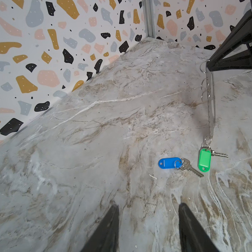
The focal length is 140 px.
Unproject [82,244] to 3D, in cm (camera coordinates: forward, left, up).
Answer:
(24.5, 7.2, -18.9)

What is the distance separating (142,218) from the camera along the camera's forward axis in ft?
0.791

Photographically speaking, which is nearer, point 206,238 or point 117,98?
point 206,238

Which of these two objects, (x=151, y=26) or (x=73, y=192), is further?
(x=151, y=26)

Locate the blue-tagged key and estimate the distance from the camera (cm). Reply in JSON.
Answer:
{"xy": [168, 163], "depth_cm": 28.3}

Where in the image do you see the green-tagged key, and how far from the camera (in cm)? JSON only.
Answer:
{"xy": [204, 160], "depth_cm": 26.0}

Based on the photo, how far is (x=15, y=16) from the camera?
40.7 cm

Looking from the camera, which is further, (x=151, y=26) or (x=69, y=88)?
(x=151, y=26)

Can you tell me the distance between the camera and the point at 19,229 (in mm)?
293

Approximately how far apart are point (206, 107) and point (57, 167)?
0.395m

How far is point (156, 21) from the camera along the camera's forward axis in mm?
660

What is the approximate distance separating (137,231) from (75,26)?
56.5 cm

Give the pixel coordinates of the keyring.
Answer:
[210,104]

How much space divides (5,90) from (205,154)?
1.771 ft

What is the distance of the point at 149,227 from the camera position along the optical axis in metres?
0.230

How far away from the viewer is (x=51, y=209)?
0.977 feet

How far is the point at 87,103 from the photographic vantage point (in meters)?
0.473

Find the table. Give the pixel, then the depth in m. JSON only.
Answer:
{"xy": [79, 153], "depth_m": 0.364}

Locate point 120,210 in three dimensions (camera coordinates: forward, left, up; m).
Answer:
(0.260, 0.008, -0.147)

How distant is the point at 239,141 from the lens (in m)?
0.270

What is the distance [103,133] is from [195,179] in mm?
245
